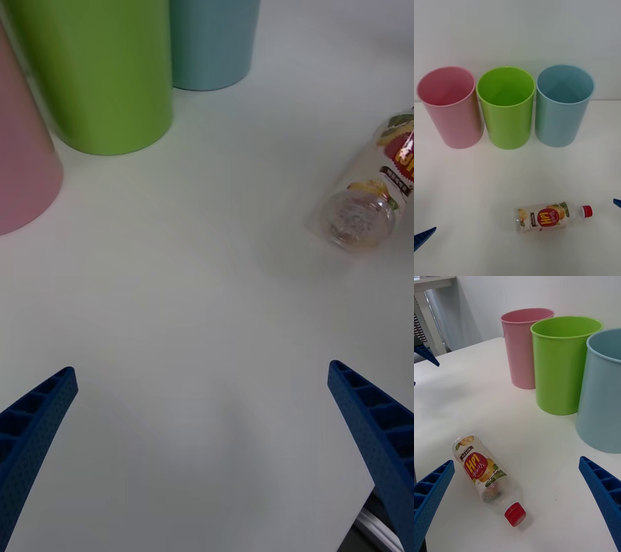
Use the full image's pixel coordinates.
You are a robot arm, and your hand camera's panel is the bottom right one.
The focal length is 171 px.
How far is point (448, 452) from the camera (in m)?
0.438
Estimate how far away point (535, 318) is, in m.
0.567
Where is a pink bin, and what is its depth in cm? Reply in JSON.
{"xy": [522, 347], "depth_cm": 51.9}
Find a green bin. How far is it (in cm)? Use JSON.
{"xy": [561, 363], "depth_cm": 39.4}
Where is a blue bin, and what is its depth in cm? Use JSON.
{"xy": [604, 395], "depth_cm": 30.7}
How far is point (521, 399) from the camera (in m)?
0.569
